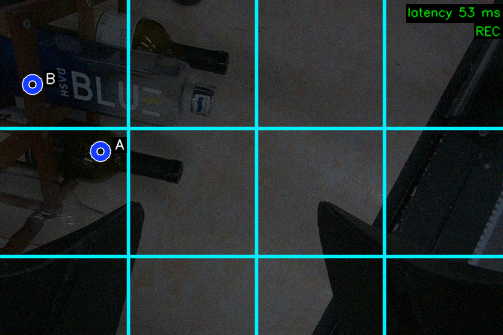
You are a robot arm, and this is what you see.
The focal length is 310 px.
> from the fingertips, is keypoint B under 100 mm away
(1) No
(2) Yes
(1)
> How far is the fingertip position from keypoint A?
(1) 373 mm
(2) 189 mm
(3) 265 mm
(3)
